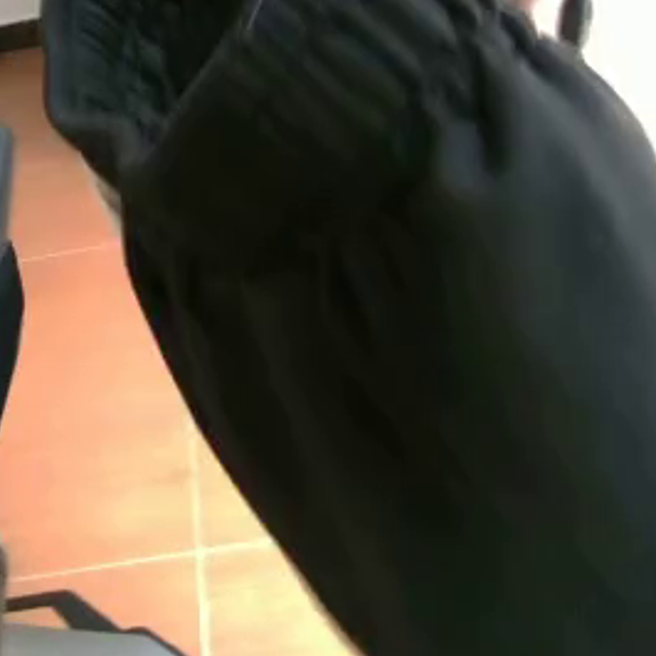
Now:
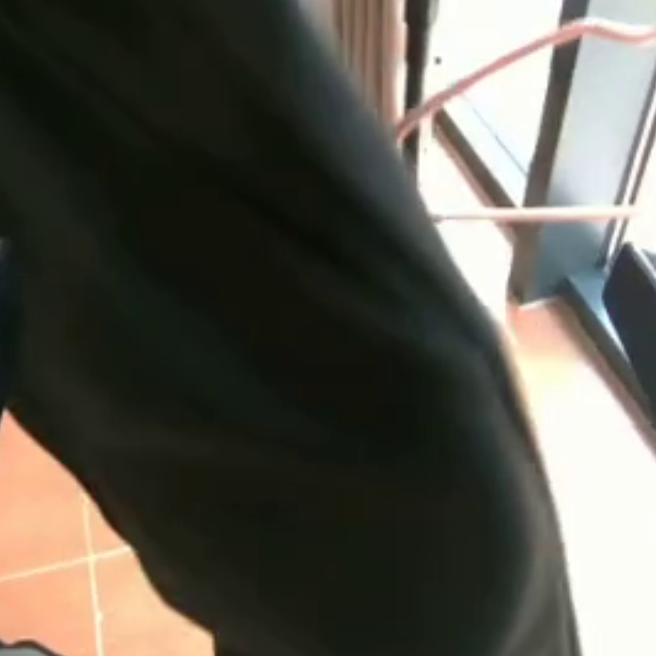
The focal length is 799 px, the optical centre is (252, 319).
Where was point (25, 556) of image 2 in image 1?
[139, 543]
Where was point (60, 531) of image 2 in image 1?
[174, 521]
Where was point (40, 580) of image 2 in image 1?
[151, 569]
